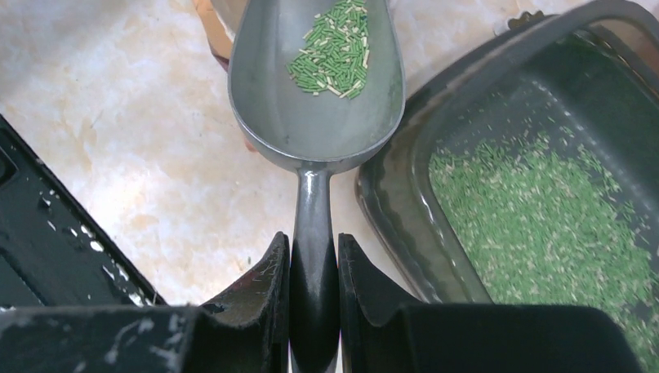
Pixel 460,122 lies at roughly 340 mm from the camera.
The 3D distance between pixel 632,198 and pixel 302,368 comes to 380 mm.
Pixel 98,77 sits 333 mm from the camera.
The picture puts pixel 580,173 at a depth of 338 mm.
